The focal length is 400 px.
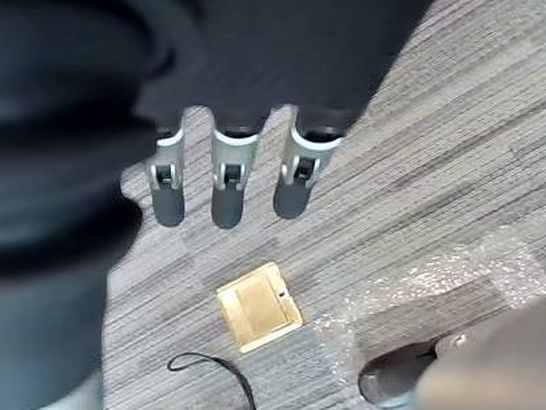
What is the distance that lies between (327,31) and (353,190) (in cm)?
56.0

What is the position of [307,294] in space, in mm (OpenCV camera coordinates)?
(51, 132, 588)

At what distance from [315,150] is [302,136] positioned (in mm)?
11

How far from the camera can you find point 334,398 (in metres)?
0.541

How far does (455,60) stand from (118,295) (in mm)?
636

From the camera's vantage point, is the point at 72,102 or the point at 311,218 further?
the point at 311,218

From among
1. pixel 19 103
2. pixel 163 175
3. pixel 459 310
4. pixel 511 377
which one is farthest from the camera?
pixel 459 310

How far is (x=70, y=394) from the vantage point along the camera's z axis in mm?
58

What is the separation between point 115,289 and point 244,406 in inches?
11.76

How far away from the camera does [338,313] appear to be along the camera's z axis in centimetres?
57.1

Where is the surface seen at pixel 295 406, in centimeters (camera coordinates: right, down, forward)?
(3.4, 28.8, 54.9)

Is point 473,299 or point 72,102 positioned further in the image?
point 473,299

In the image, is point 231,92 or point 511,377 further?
point 511,377

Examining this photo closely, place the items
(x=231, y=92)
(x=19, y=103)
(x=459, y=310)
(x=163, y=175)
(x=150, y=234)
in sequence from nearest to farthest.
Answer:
(x=19, y=103) → (x=231, y=92) → (x=163, y=175) → (x=459, y=310) → (x=150, y=234)

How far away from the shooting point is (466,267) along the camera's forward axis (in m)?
0.553

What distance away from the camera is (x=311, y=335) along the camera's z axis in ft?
1.870

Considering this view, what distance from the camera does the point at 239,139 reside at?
0.141 meters

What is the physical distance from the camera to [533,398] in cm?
16.3

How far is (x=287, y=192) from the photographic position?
0.167 metres

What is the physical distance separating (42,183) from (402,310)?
567mm

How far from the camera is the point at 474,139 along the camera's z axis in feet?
1.962

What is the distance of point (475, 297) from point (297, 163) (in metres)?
0.484

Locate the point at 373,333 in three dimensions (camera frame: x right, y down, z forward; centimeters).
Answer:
(13.8, 17.8, 55.5)
